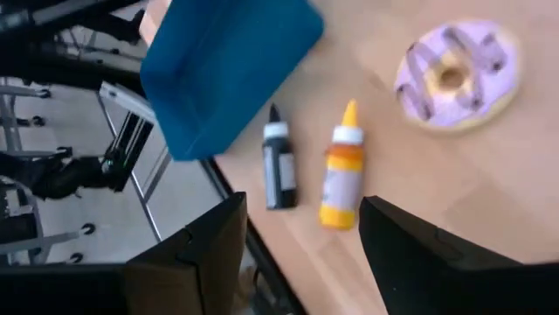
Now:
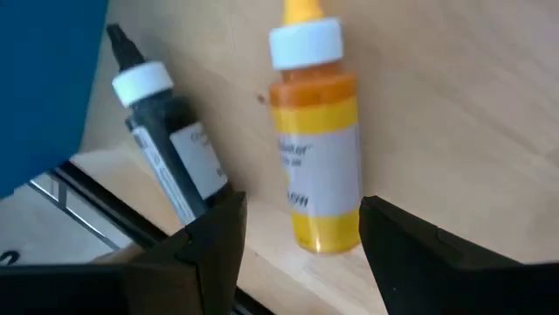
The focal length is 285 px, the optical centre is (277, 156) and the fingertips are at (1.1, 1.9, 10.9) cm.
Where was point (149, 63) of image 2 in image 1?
[282, 123]
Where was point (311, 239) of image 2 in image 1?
[327, 218]
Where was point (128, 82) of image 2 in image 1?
[271, 128]
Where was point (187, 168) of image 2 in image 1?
[280, 173]
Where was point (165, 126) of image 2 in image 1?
[278, 151]
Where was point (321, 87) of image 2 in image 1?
[350, 153]
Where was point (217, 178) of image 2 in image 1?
[291, 182]
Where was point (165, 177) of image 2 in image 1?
[270, 174]
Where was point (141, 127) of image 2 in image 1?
[269, 146]
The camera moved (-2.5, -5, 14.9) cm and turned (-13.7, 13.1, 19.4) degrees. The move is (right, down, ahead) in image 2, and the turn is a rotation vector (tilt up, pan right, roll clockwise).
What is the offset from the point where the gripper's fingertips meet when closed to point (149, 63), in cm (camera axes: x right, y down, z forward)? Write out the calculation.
Same point in image 1: (282, 123)
Lens distortion: small
With the camera's turn undone = (282, 123) rotated by (13.7, -13.1, -19.4) degrees = (191, 62)
Disparity in x = 191 - 149 = 42 px
Pixels from centre = 191 - 277 = -86 px
Depth = (focal length · move right - pixels from centre · move ahead) / disparity = (285 · (-2.5) - (-86) · 14.9) / 42 = (-712.5 - (-1281.4)) / 42 = 568.9 / 42 = 13.5 cm
Right of the camera = (x - centre x) · depth / focal length = (149 - 277) · 13.5 / 285 = -6.1 cm
Down from the camera = (y - centre y) · depth / focal length = (63 - 156) · 13.5 / 285 = -4.4 cm
From the fingertips = (right, down, depth) - fingertips = (-6.1, -4.4, 13.5) - (1.1, 1.9, 10.9) = (-7.2, -6.3, 2.6) cm
Between the fingers? no
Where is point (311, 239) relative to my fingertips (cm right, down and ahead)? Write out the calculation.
Same point in image 1: (327, 218)
Lens distortion: small
With the camera's turn undone = (327, 218) rotated by (13.7, -13.1, -19.4) degrees = (268, 141)
Disparity in y = 141 - 239 = -98 px
Pixels from centre = 141 - 156 = -15 px
Depth = (focal length · move down - pixels from centre · move ahead) / disparity = (285 · (-5) - (-15) · 14.9) / (-98) = (-1425 - (-223.5)) / (-98) = -1201.5 / (-98) = 12.3 cm
Right of the camera = (x - centre x) · depth / focal length = (311 - 277) · 12.3 / 285 = 1.5 cm
Down from the camera = (y - centre y) · depth / focal length = (239 - 156) · 12.3 / 285 = 3.6 cm
From the fingertips = (right, down, depth) - fingertips = (1.5, 3.6, 12.3) - (1.1, 1.9, 10.9) = (0.4, 1.7, 1.4) cm
Between the fingers? no
